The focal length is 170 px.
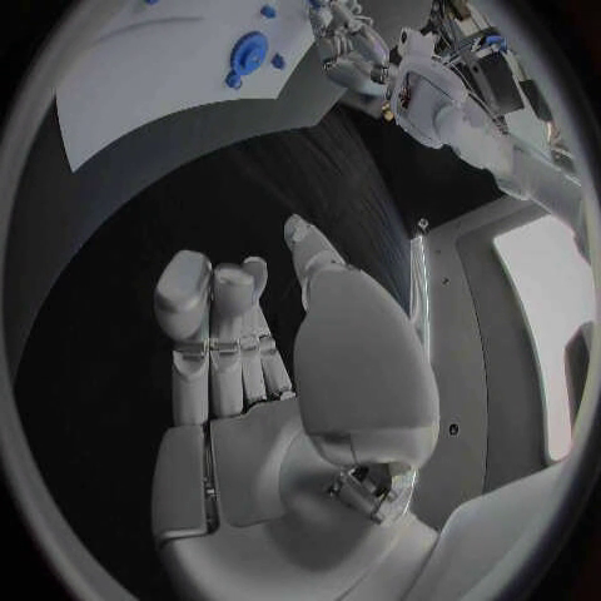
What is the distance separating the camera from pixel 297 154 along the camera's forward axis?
0.981 m

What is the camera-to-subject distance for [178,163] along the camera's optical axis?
0.218 meters

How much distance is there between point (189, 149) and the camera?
0.216 metres

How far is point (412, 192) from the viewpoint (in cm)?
201.9

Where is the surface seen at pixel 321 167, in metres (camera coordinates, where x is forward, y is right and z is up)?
(1.119, 0.195, 0.808)

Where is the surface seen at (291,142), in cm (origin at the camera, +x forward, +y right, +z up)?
(95.9, -3.0, 86.5)

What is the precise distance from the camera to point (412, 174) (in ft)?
6.113

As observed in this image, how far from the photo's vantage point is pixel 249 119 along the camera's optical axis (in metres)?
0.276

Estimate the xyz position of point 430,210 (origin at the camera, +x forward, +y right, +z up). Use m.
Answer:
(2.057, 2.175, 1.152)

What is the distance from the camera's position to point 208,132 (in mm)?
218

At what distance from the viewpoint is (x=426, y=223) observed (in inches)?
86.46

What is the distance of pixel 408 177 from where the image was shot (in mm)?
1912
